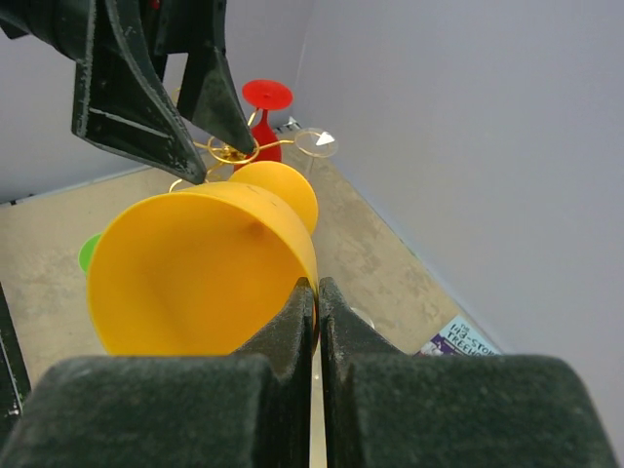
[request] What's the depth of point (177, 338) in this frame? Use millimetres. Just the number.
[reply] 169
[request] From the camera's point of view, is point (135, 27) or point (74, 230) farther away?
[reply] point (74, 230)
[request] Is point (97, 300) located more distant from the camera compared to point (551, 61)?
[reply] No.
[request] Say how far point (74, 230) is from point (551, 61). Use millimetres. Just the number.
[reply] 832
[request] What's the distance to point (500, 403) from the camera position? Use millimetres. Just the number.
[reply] 32
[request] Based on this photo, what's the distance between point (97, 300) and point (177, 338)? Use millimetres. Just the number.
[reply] 43
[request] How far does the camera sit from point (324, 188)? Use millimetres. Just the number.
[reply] 907
